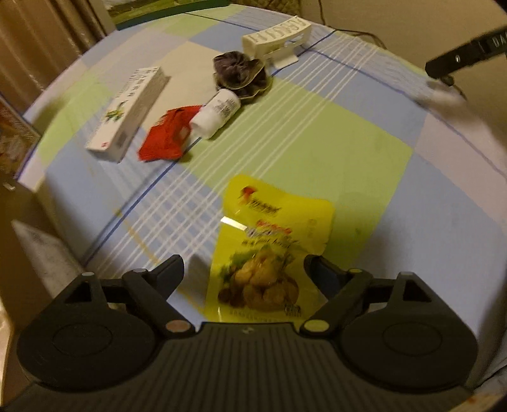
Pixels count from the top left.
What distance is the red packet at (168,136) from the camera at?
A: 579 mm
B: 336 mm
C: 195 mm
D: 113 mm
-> C
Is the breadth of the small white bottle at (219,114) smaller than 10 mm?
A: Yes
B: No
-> B
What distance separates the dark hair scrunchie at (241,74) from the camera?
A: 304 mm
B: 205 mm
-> B
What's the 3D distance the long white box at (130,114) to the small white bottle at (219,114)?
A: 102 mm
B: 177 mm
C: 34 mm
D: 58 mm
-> A
